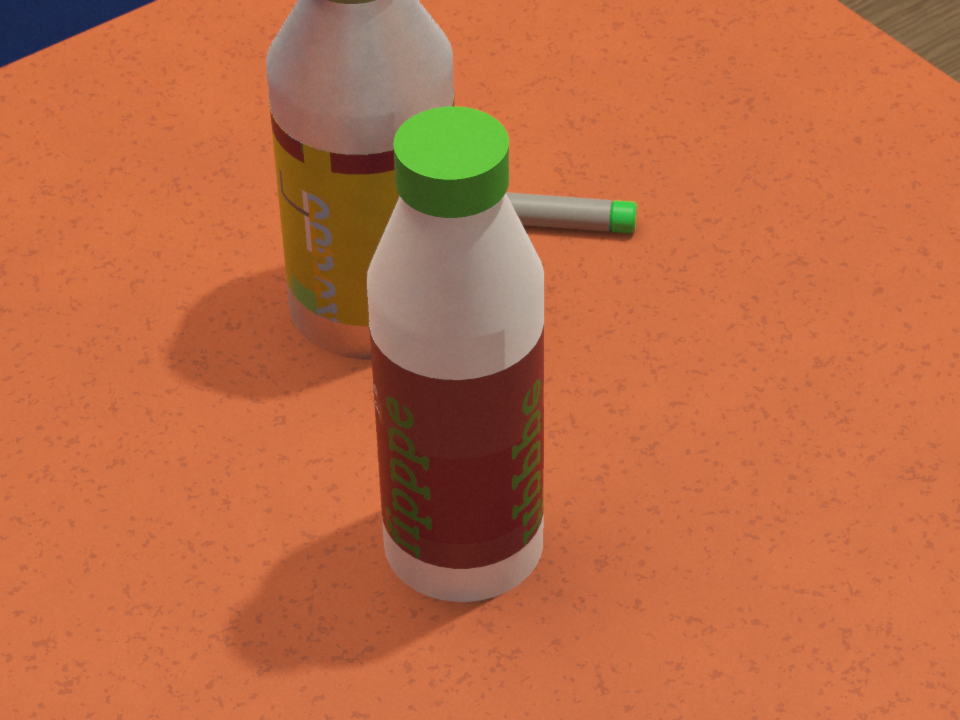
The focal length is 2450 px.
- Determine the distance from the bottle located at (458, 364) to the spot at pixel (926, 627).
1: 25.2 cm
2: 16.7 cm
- 2: 16.7 cm
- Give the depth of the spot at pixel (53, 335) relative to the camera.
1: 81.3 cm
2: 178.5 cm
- 1: 81.3 cm
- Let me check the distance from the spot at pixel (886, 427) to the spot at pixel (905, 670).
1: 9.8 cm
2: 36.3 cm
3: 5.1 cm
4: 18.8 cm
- 1: 9.8 cm
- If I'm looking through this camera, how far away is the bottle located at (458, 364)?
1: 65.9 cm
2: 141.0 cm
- 1: 65.9 cm
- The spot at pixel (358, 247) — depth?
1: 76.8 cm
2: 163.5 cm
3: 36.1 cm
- 1: 76.8 cm
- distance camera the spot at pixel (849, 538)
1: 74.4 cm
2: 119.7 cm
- 1: 74.4 cm
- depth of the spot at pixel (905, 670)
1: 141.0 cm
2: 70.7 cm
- 2: 70.7 cm
